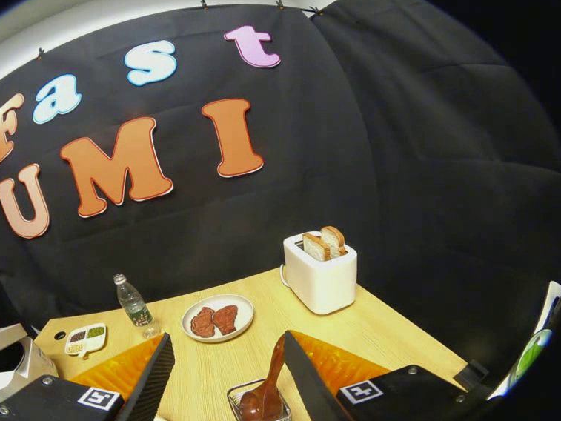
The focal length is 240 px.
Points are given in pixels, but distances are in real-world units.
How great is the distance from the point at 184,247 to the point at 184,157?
35.7 centimetres

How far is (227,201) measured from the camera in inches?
31.83

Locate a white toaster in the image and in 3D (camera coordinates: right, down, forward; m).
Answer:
(320, 277), at (0.092, 0.161, 0.496)

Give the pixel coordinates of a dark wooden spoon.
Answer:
(273,367)

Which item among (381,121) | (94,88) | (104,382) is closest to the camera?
(104,382)

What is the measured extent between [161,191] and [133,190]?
0.10m

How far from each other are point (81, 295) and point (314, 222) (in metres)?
1.01

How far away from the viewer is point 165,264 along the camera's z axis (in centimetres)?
75.8

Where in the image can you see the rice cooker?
[1, 363]

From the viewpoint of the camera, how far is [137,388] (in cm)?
5.7

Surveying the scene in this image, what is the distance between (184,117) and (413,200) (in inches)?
34.96

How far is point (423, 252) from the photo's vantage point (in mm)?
793

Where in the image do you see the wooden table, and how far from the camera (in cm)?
[390,330], 41.6 cm

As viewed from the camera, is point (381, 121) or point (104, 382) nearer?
point (104, 382)

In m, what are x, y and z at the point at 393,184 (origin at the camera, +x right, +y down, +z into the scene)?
(0.465, -0.123, 0.888)

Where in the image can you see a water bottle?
(133, 302)

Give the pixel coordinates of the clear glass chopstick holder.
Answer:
(281,420)

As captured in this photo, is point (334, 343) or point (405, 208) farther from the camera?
point (405, 208)

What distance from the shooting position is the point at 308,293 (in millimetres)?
537

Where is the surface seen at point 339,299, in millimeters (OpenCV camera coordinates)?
(148, 229, 512)

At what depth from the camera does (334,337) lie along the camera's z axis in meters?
0.44

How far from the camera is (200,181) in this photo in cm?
76.3

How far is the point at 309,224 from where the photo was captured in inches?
37.10
